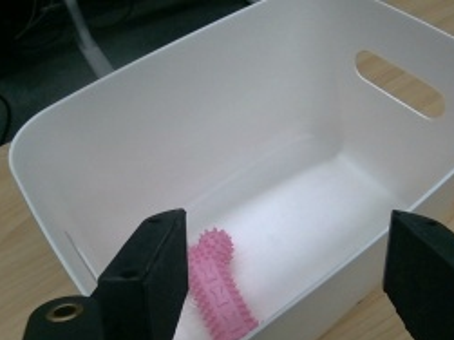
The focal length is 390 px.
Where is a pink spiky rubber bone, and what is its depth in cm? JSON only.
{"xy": [228, 321], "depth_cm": 27.6}
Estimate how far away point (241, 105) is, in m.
0.332
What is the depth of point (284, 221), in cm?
34.7
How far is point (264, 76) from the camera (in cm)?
32.8
